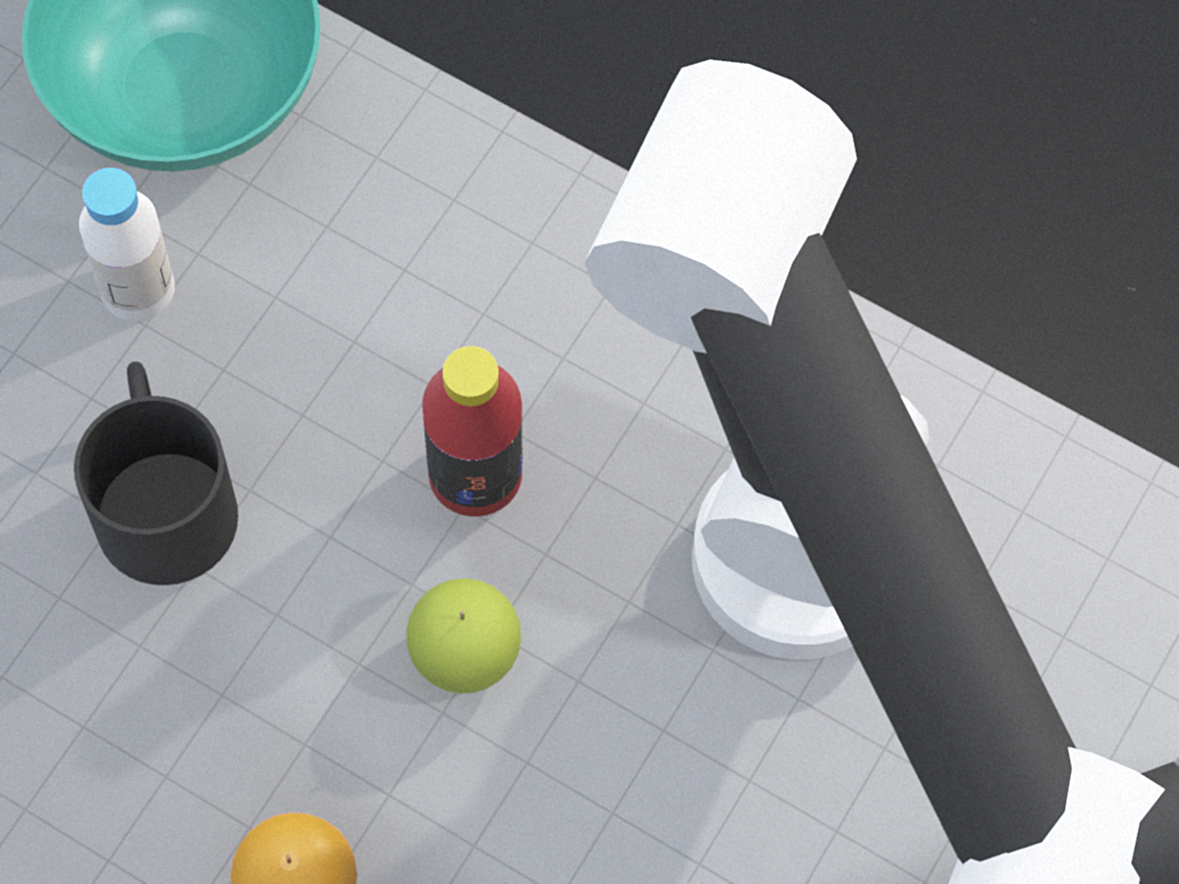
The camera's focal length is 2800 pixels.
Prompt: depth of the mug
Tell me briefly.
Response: The estimated depth of the mug from the camera is 1.64 metres.

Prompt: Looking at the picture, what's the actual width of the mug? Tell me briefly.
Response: The width of the mug is 0.08 metres.

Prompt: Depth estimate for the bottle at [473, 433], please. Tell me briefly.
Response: The distance from the camera to the bottle at [473, 433] is 1.54 metres.

